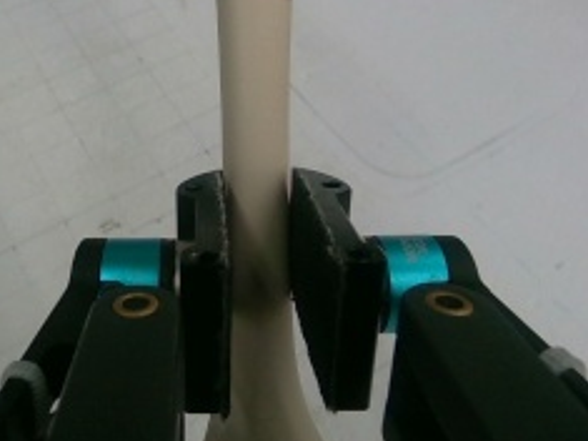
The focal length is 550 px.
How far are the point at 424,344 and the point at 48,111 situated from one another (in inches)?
9.09

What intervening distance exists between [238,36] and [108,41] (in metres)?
0.208

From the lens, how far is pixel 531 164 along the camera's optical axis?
264 millimetres

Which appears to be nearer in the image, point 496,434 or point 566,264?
point 496,434

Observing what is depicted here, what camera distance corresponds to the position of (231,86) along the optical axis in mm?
94

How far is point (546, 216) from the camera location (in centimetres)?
25.2

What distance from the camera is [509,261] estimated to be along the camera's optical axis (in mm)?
239

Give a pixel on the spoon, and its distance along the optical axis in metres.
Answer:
(253,58), 0.092 metres

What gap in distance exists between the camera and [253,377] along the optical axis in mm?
99

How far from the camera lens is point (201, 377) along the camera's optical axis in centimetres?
7.8

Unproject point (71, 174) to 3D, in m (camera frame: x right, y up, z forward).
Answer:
(-0.100, 0.021, 0.231)

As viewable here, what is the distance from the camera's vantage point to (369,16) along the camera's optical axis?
0.299 m

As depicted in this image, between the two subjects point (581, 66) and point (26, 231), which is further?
point (581, 66)

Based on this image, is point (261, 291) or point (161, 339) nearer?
point (161, 339)

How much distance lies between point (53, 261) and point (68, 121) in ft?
0.236

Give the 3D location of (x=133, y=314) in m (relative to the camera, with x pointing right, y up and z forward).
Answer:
(-0.020, -0.012, 0.065)

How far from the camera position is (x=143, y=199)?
23.0cm

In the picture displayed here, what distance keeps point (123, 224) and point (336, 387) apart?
16.3cm
